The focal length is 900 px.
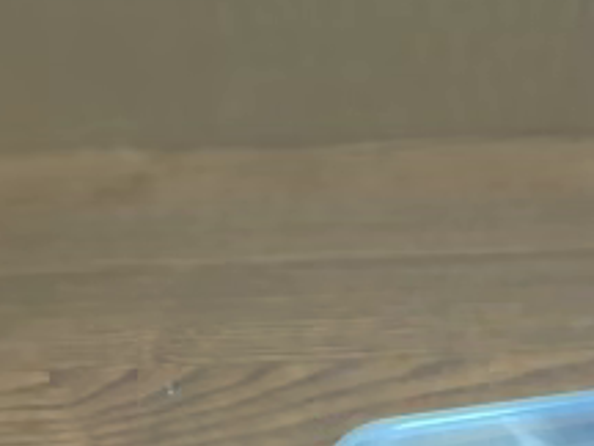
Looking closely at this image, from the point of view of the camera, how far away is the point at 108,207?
1.758 ft

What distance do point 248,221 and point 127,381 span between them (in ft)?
0.516

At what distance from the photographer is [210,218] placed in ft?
1.712

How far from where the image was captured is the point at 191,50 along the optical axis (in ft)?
1.927

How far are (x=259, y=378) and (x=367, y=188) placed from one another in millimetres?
198

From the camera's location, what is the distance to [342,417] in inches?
14.54

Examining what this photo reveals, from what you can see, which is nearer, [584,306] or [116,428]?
[116,428]

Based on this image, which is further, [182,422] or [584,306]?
[584,306]

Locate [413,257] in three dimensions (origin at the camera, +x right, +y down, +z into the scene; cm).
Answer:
(6.1, 1.9, 48.5)

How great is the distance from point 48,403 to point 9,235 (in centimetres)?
15.8

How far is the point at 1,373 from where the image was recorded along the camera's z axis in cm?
39.2

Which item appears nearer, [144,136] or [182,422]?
[182,422]

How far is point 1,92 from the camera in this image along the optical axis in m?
0.587

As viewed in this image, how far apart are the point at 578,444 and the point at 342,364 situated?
7.01 inches

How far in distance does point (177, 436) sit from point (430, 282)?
168 millimetres

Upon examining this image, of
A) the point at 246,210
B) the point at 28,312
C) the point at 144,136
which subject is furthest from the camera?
the point at 144,136

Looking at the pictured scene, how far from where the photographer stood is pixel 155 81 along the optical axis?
0.595 metres

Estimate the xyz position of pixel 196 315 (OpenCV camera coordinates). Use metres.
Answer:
(-0.050, 0.045, 0.434)

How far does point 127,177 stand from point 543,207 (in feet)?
0.840

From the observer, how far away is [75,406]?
373 mm

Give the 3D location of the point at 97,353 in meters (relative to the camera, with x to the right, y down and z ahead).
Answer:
(-0.093, 0.060, 0.406)

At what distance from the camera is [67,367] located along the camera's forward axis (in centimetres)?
39.7

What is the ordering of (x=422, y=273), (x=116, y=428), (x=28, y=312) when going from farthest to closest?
(x=422, y=273), (x=28, y=312), (x=116, y=428)
